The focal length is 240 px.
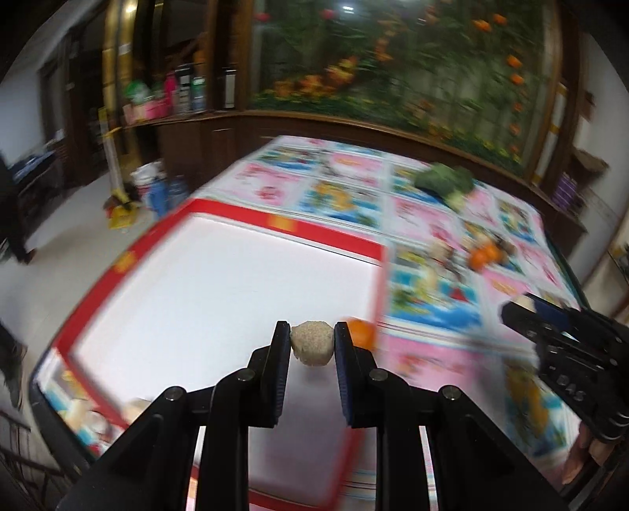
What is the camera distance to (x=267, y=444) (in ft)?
0.412

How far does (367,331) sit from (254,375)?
110mm

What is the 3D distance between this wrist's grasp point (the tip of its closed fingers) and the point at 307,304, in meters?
0.084

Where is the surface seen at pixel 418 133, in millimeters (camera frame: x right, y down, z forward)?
(546, -675, 1018)

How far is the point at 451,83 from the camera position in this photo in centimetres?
81.0

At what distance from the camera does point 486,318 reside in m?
0.220

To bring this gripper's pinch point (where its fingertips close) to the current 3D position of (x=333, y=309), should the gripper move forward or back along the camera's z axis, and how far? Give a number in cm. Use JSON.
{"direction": "forward", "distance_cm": 8.2}

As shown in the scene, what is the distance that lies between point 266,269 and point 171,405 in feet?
0.617

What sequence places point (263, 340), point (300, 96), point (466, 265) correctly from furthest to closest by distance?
point (300, 96) → point (466, 265) → point (263, 340)

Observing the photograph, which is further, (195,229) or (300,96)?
(300,96)

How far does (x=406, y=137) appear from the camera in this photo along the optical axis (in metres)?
0.995

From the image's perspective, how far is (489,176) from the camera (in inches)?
37.82

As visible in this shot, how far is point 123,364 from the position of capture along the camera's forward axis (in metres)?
0.142

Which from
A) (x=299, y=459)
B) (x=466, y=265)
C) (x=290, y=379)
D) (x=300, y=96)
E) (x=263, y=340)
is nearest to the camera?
(x=299, y=459)

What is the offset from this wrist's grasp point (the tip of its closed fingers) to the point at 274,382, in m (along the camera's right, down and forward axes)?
(-0.012, 0.004, -0.057)

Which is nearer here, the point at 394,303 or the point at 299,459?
the point at 299,459

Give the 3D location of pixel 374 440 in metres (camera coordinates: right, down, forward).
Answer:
(0.044, 0.122, 0.134)

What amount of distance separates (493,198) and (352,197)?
37.5 cm

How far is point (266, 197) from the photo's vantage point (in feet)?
1.165

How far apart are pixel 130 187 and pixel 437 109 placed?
217.8cm

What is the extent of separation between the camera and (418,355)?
0.188 meters

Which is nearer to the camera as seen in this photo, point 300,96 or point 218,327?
point 218,327

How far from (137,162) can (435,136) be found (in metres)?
2.053

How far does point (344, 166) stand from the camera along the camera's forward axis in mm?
477

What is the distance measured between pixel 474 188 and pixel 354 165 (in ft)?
0.860

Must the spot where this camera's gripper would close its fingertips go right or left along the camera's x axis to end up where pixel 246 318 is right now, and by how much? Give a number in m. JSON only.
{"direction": "left", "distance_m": 0.054}

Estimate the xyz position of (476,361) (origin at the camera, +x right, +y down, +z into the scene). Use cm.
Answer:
(16.0, 9.2, 18.2)
